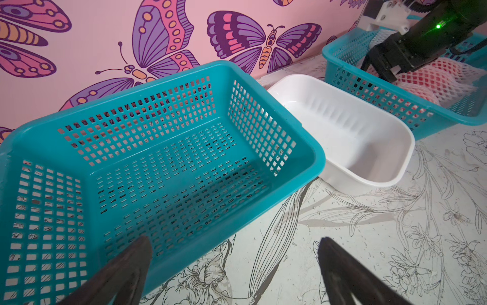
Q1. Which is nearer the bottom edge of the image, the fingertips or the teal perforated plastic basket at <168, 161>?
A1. The fingertips are nearer the bottom of the image than the teal perforated plastic basket at <168, 161>.

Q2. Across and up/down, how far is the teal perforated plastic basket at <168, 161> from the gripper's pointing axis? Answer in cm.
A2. It's 12.6 cm to the left and 7.6 cm down in the gripper's frame.

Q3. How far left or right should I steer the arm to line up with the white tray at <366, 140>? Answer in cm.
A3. Best guess: 26.4 cm to the right.

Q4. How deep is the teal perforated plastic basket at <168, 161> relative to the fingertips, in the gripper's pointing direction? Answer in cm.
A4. About 21.5 cm.

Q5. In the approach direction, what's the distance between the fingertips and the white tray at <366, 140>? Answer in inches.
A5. Still 9.9 in.

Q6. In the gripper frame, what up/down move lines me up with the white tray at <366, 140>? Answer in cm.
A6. The up/down offset of the white tray at <366, 140> from the tool axis, in the gripper frame, is 5.1 cm down.

